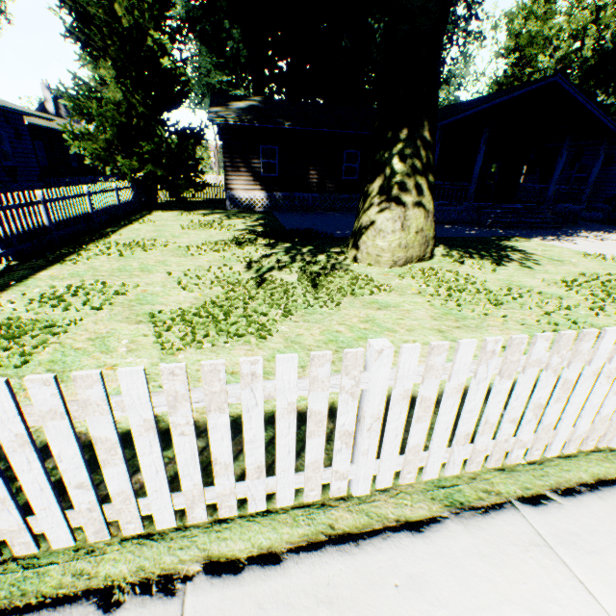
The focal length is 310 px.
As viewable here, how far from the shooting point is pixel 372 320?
5.14m

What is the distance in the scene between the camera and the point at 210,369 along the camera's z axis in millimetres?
1606

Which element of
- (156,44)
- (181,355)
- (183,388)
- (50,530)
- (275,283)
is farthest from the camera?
(156,44)

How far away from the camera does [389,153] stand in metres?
7.95

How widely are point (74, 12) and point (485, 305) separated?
21.3 metres

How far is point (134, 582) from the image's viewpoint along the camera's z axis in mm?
1714

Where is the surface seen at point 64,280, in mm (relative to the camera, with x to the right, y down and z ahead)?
(-5015, -566, 6355)

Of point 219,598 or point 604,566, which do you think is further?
point 604,566

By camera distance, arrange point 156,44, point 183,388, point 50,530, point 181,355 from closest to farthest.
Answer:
point 183,388, point 50,530, point 181,355, point 156,44

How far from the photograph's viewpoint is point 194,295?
19.3ft

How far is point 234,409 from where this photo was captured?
3.12 metres

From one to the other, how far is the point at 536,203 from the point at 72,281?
2390cm

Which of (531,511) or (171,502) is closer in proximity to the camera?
(171,502)

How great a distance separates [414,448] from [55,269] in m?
8.24

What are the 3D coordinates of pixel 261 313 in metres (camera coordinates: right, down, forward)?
(-0.78, 0.09, 5.14)

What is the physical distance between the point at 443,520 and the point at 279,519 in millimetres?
1108

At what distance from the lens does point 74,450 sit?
1.63 meters

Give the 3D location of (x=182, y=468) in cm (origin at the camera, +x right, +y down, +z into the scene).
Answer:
(-75, 95, 183)

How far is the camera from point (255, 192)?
720 inches

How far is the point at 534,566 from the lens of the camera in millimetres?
1859

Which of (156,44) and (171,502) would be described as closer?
(171,502)

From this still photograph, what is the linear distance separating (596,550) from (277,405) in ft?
7.33

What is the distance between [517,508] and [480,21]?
5221 cm
